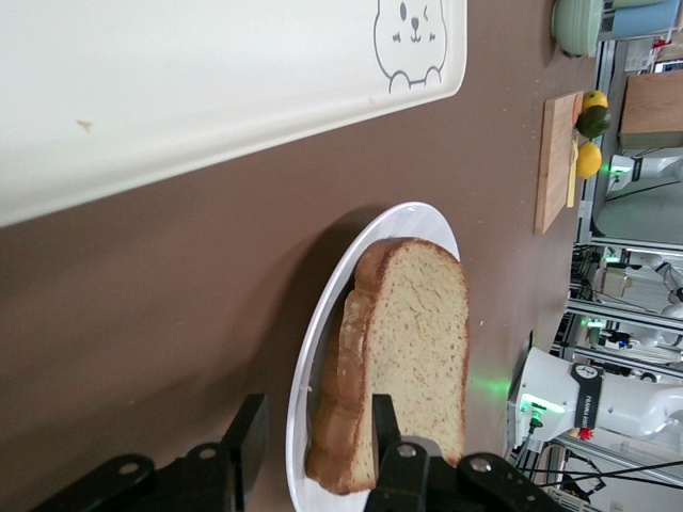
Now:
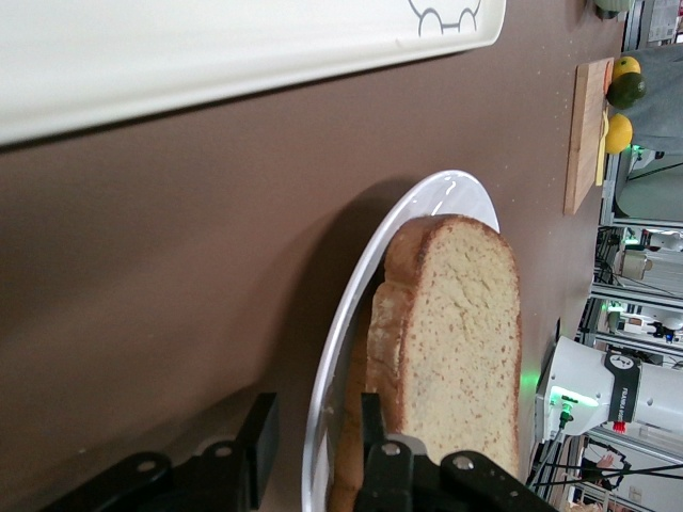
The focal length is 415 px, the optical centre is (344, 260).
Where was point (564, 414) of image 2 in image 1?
[533, 420]
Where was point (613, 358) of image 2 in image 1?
[579, 368]
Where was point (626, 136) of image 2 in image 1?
[596, 162]
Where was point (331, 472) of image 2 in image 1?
[309, 439]
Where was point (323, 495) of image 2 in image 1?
[302, 457]
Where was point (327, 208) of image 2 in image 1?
[311, 231]
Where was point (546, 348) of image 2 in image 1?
[518, 358]
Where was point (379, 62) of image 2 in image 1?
[355, 117]
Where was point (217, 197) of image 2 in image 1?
[230, 224]
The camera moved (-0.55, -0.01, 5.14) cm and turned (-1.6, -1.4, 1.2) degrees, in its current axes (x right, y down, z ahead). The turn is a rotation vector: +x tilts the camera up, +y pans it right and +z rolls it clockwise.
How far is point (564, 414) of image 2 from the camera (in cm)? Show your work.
In image 1: (533, 420)
Lens distortion: small
Without the rotation = (533, 420) rotated by (1.6, 1.4, -1.2) degrees = (547, 405)
Disparity in x = 547 - 564 = -17 px
Pixels from centre = 547 - 344 = 203 px
Depth = (focal length * move right - pixels from centre * move ahead) / disparity = (415 * (-0.55) - 203 * 5.14) / (-17) = (-228.25 - 1043.42) / (-17) = -1271.67 / (-17) = 74.8 cm
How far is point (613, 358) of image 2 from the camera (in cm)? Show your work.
In image 1: (579, 368)
Lens distortion: small
Without the rotation = (579, 368) rotated by (1.6, 1.4, -1.2) degrees = (593, 352)
Disparity in x = 593 - 613 = -20 px
Pixels from centre = 593 - 344 = 249 px
Depth = (focal length * move right - pixels from centre * move ahead) / disparity = (415 * (-0.55) - 249 * 5.14) / (-20) = (-228.25 - 1279.86) / (-20) = -1508.11 / (-20) = 75.4 cm
